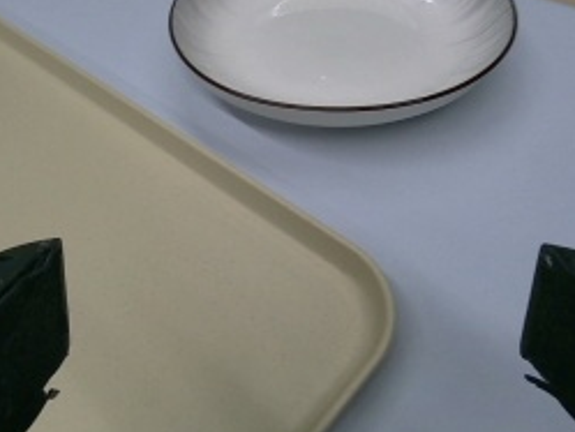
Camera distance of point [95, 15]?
Approximately 32.9 centimeters

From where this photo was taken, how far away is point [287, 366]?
Approximately 17.6 centimeters

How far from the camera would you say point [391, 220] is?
Approximately 22.2 centimeters

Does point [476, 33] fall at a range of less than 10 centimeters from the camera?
No

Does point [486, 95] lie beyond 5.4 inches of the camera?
Yes

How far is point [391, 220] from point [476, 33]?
Approximately 13.2 centimeters

